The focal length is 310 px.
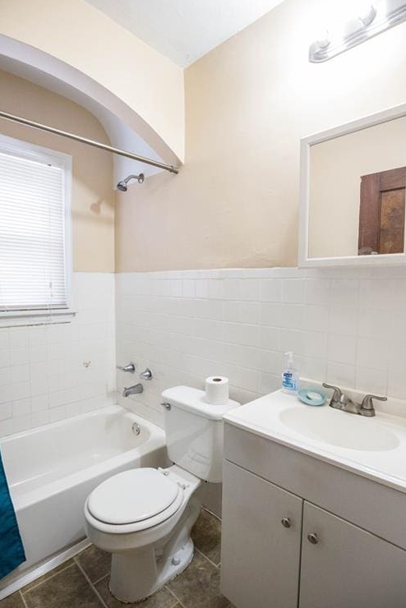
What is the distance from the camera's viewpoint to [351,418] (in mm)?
1111

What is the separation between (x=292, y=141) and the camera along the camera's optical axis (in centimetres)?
137

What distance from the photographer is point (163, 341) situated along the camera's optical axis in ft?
6.61

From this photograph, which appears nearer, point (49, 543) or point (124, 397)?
point (49, 543)

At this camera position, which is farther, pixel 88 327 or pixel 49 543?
pixel 88 327

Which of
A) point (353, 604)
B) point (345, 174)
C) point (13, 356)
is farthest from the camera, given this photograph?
point (13, 356)

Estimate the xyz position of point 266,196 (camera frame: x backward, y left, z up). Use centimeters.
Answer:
(-146, -30, 51)

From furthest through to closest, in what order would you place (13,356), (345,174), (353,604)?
(13,356) → (345,174) → (353,604)

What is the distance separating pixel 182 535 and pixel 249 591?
1.59 feet

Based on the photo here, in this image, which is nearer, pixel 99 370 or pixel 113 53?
pixel 113 53

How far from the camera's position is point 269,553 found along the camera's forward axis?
1.00 metres

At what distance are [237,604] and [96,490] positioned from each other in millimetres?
696

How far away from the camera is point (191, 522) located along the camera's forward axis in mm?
1503

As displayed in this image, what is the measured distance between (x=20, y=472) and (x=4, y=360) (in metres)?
0.71

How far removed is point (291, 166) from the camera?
4.50ft

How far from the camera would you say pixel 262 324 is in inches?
58.0

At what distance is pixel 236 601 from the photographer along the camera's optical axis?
1130mm

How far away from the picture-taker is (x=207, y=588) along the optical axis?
4.39 ft

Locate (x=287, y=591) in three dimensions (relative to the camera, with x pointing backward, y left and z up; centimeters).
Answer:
(-96, -27, -91)

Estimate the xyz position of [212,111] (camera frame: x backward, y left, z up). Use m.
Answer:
(-1.71, -0.05, 1.06)

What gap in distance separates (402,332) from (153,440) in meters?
1.50

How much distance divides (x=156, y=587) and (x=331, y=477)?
107 cm

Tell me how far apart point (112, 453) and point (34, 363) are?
85 cm
